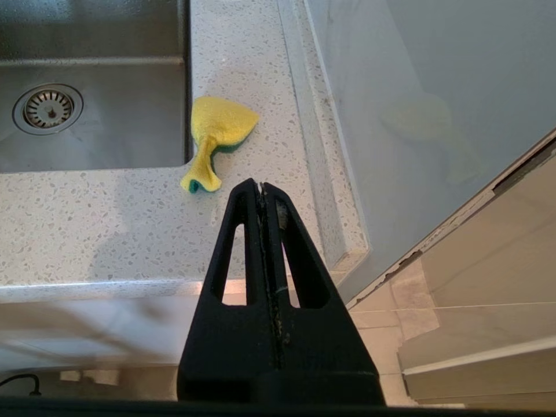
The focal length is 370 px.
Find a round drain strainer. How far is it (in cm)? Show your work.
Location: (48, 108)
Edge pixels: (13, 117), (81, 101)
Apparent size = sqrt((81 - 13)^2 + (117 - 101)^2) = 70 px
Real size: about 11.2 cm
Distance = focal length * real size / apparent size = 370 * 11.2 / 70 = 59.2 cm
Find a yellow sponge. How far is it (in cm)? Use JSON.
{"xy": [223, 120], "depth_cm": 29.5}
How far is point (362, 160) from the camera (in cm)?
23.0
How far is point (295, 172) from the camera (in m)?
0.29
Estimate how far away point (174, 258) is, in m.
0.26
